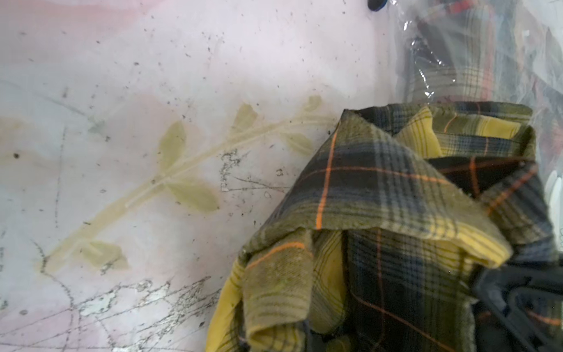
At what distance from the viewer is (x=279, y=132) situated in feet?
0.618

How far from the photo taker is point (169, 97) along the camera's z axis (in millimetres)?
154

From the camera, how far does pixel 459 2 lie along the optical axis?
23.3 cm

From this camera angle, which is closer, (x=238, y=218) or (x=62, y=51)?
(x=62, y=51)

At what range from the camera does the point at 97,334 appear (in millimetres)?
134

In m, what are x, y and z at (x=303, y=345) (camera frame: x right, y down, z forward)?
(0.006, 0.046, 0.077)

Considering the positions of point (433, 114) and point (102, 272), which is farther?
point (433, 114)

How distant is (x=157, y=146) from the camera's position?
0.150 meters

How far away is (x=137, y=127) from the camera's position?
5.74 inches

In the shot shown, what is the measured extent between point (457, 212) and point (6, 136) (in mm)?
176

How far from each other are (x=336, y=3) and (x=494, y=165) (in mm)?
170

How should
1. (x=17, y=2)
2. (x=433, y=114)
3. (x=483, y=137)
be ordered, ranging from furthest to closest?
(x=483, y=137) → (x=433, y=114) → (x=17, y=2)

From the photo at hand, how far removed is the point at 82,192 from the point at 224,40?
0.105 m

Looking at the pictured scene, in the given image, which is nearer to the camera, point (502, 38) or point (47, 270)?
point (47, 270)

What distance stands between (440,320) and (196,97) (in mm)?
162

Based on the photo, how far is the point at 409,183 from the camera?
9.9 cm

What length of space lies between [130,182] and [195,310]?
2.90 inches

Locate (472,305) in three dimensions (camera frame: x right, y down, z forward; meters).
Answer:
(0.080, 0.051, 0.106)

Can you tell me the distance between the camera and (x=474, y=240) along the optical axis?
0.089 m

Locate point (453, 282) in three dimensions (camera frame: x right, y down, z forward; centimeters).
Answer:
(7.4, 4.3, 11.0)

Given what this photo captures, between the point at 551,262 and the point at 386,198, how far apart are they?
0.211 ft

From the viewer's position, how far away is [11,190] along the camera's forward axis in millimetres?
122

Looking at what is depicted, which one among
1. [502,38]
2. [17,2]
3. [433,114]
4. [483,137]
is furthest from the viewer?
[502,38]
